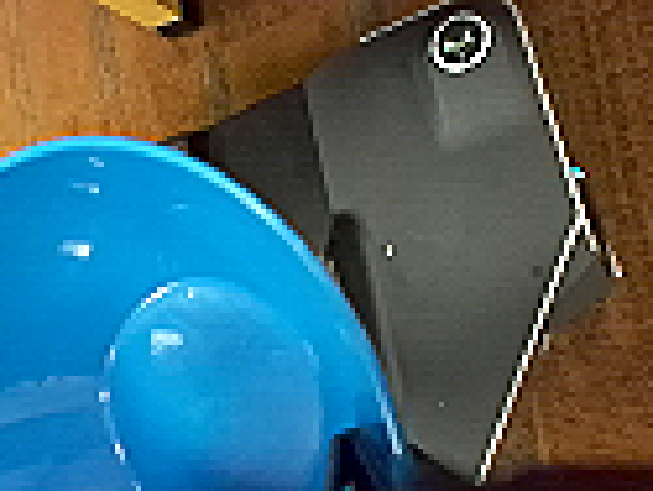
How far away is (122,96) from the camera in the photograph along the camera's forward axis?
102.6cm

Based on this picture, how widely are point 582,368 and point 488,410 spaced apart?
1.060 ft

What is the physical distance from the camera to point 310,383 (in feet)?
0.526

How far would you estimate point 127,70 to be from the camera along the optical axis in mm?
1014

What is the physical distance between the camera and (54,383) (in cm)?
17.5

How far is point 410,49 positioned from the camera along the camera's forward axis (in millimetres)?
490

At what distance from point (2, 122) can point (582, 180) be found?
4.549 feet

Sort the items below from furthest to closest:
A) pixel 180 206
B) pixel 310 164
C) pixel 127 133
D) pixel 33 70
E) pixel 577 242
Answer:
pixel 33 70, pixel 127 133, pixel 310 164, pixel 577 242, pixel 180 206

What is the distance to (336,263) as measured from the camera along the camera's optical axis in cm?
50.8

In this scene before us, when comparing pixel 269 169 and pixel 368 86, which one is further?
pixel 269 169

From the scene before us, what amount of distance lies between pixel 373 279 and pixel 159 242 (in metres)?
0.348

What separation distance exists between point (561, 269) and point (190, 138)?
0.477 metres

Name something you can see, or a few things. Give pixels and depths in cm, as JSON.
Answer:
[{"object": "glossy blue round dish", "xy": [122, 342], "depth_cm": 18.5}]

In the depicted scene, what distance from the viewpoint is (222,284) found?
0.566 ft

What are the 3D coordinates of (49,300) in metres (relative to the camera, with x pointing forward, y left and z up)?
(0.169, 0.103, -0.020)

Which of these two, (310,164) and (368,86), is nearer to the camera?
(368,86)

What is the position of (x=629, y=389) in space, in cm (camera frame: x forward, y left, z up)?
(66.2, -40.7, -19.4)

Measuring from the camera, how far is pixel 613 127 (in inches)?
25.45
